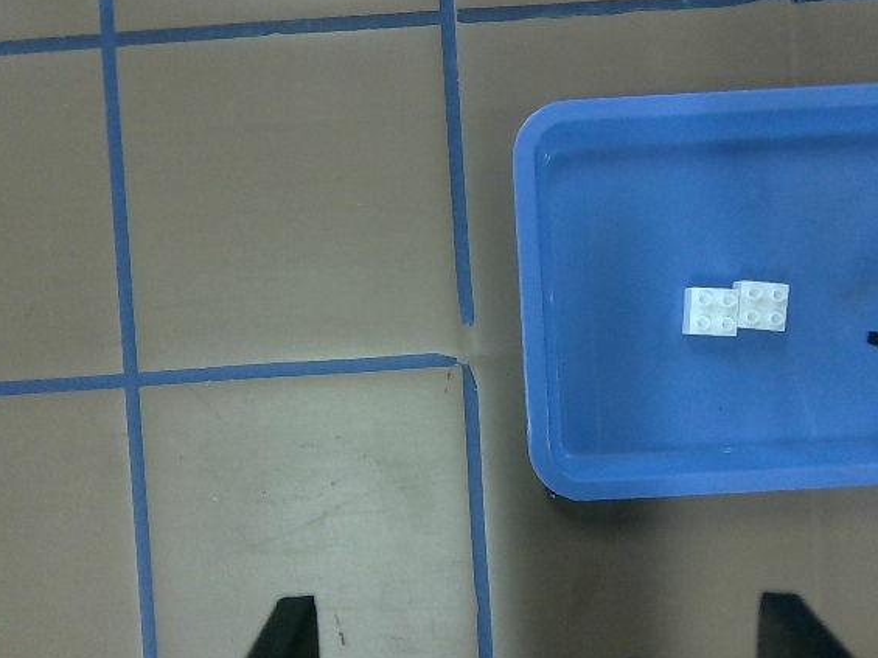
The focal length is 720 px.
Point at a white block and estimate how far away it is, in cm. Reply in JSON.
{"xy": [707, 310], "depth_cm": 49.2}
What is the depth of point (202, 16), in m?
0.514
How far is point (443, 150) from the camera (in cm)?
51.4
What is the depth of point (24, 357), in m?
0.520
